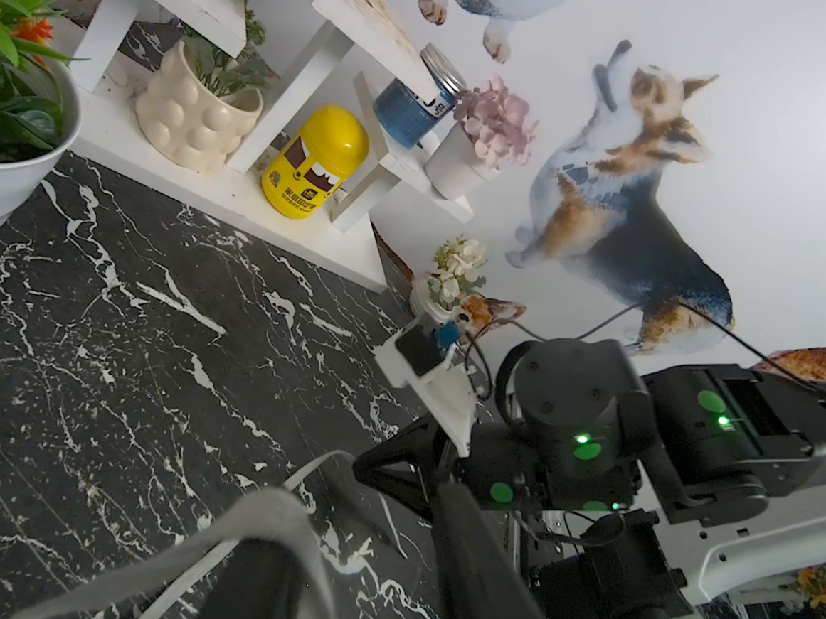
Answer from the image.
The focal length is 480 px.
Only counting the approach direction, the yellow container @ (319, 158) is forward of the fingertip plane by 17 inches.
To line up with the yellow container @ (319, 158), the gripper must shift left.
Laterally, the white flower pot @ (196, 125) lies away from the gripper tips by 6 inches left.
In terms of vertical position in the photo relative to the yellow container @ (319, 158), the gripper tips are further down.
